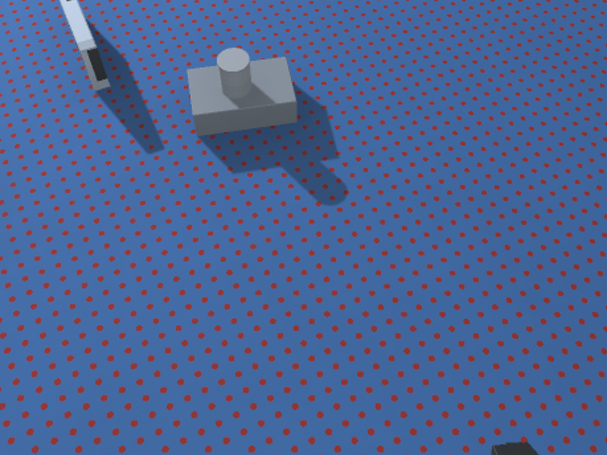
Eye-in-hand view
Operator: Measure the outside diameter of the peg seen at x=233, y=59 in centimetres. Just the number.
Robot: 2.0
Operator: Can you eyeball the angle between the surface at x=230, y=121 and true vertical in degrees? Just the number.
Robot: 0
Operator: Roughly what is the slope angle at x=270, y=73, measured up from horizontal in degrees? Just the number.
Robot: 0
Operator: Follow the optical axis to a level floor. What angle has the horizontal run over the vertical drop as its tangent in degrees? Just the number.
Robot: 31
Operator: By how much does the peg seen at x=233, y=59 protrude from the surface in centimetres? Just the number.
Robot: 2.5
